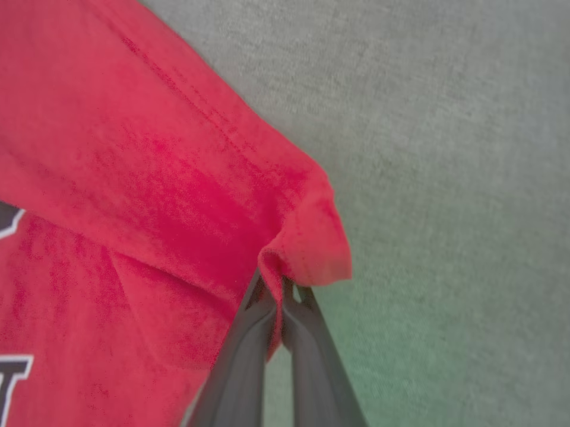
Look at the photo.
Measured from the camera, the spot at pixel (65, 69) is 0.127 meters away.
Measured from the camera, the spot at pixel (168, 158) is 0.124 meters away.
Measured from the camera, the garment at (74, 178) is 0.124 meters away.
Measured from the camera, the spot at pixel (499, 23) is 0.137 meters away.
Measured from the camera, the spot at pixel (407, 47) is 0.133 meters away.
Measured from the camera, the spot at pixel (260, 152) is 0.121 meters away.
